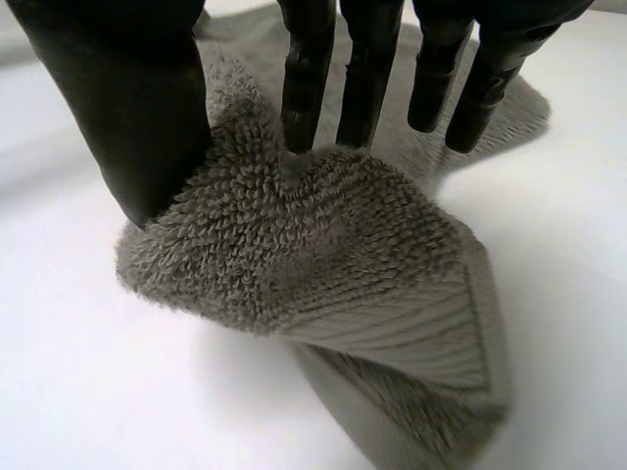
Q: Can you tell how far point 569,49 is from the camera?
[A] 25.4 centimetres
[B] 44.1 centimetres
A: B
